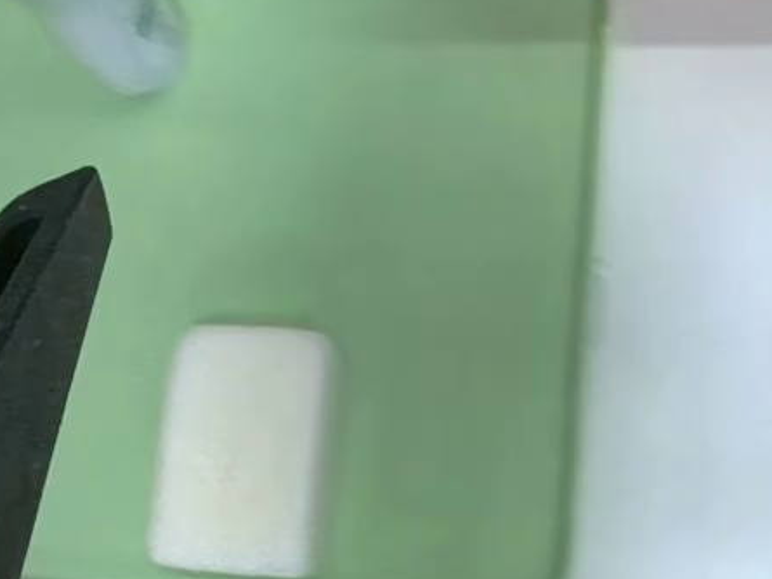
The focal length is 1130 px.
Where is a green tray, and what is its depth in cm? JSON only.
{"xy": [347, 177], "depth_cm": 43.9}
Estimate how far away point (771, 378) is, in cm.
38.2
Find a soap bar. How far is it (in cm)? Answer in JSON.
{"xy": [248, 389], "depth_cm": 39.7}
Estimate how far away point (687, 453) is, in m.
0.38
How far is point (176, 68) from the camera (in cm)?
46.4
